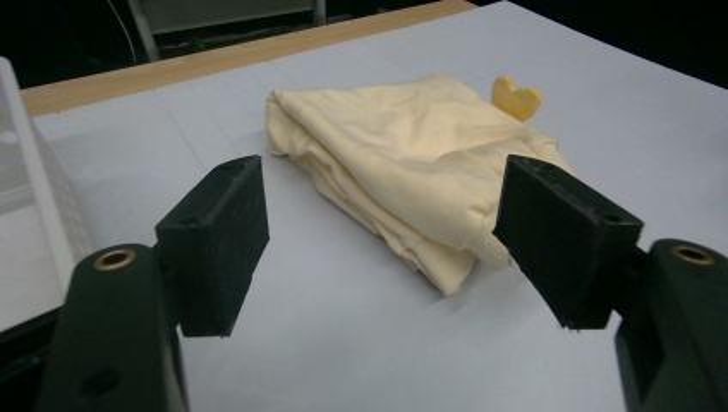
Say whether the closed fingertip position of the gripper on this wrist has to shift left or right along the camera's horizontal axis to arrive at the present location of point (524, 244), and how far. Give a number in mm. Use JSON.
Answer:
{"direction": "right", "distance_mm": 38}

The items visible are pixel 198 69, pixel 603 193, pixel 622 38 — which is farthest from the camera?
pixel 622 38

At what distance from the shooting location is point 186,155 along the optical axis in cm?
28.9

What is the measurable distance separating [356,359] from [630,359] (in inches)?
5.43

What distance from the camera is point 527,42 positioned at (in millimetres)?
477

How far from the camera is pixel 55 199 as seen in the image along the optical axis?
0.149 metres

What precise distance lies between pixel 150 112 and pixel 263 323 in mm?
236

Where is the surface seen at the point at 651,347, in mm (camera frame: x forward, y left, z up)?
(66, -51, -25)

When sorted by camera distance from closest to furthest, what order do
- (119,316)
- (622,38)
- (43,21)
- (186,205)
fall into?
(119,316) < (186,205) < (622,38) < (43,21)

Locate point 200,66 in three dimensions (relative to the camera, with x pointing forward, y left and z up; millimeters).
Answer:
(417, 185, 158)

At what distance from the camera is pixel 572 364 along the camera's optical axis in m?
0.192

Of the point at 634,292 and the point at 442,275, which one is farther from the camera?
the point at 442,275

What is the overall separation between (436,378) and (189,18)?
1615 mm

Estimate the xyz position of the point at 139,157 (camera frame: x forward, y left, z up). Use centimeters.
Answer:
(28.4, 17.2, 3.8)

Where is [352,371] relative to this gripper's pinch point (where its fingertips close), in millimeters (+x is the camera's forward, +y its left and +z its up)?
(75, 10, -86)

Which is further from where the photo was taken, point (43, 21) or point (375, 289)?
point (43, 21)

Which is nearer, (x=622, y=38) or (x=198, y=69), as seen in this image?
(x=198, y=69)

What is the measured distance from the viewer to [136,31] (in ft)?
4.314

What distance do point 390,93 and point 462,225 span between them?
162 mm

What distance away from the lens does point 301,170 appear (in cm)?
28.4

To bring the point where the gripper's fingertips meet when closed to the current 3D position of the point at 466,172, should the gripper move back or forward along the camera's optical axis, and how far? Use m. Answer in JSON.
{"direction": "forward", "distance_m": 0.100}

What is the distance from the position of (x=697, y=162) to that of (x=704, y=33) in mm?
307

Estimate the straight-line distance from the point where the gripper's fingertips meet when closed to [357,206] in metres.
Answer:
0.121

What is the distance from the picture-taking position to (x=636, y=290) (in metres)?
0.072

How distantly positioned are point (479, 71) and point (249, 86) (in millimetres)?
248

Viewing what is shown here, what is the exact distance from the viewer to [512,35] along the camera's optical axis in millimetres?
490

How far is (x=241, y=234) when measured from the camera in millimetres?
90
